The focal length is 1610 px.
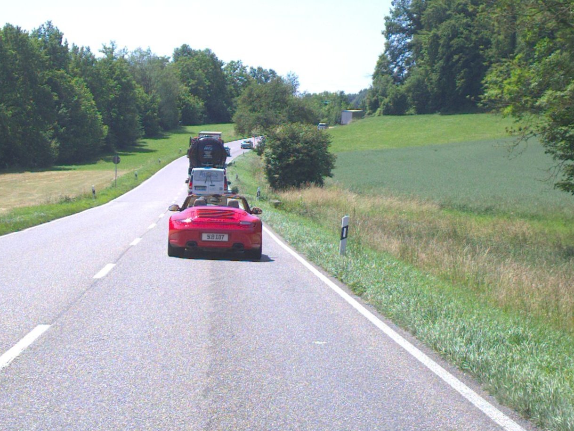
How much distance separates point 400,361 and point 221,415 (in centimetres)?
412

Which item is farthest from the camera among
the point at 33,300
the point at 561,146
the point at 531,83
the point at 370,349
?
the point at 561,146

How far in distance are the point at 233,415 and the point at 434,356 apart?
183 inches

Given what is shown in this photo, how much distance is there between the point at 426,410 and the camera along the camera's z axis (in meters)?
11.2

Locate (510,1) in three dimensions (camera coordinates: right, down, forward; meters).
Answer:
(8.57, -8.18, 62.22)

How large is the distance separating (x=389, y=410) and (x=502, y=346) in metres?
3.39

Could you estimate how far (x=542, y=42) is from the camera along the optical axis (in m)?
60.8

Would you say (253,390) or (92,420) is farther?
(253,390)

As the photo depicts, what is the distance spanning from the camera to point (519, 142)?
6494 centimetres

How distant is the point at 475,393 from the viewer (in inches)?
484

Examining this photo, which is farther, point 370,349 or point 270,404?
point 370,349

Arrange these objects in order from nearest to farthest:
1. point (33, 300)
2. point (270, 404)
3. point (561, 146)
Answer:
1. point (270, 404)
2. point (33, 300)
3. point (561, 146)

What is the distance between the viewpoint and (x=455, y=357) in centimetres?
1459

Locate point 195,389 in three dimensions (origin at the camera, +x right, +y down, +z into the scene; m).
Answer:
(-0.68, 1.27, 11.88)

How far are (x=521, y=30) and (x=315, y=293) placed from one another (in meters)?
35.3

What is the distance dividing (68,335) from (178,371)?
116 inches

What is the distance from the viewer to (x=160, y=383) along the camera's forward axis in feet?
39.8

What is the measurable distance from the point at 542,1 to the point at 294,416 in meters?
55.4

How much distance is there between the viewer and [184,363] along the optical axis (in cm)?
1353

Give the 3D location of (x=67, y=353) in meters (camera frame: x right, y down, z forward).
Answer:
(-1.92, 1.20, 14.13)

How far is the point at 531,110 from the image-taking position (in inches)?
2368

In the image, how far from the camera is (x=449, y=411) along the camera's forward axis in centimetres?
1120

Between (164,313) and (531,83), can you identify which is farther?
(531,83)
